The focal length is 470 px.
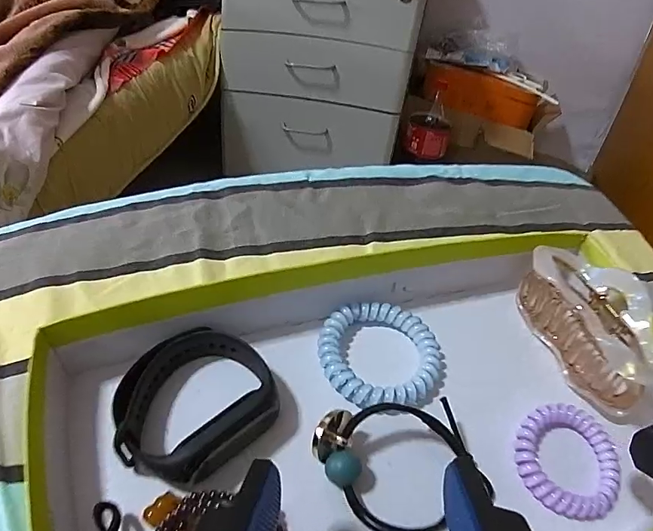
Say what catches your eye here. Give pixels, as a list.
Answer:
- purple coil hair tie (567, 463)
- blue coil hair tie (382, 354)
- black wristband (197, 414)

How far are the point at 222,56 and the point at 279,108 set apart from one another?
0.170 m

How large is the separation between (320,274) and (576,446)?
0.449ft

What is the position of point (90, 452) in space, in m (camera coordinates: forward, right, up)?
(0.152, -0.093, -0.067)

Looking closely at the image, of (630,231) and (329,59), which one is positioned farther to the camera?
(329,59)

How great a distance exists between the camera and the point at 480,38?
3.597ft

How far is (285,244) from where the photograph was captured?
0.249 metres

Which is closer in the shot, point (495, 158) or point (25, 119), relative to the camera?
point (25, 119)

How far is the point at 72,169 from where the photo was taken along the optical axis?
60.0 cm

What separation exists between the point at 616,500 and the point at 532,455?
0.048m

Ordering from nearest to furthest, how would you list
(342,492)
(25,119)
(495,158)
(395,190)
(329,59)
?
(342,492)
(395,190)
(25,119)
(329,59)
(495,158)

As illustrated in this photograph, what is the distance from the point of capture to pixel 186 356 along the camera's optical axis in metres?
0.180

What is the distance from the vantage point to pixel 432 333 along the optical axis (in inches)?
8.24

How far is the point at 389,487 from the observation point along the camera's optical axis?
15.5 centimetres

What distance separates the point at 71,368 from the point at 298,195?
162 millimetres

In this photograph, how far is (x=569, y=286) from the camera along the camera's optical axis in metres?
0.198

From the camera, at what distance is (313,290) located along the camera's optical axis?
0.197m

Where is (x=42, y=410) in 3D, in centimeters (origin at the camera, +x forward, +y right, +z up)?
(14.0, -10.4, -4.7)
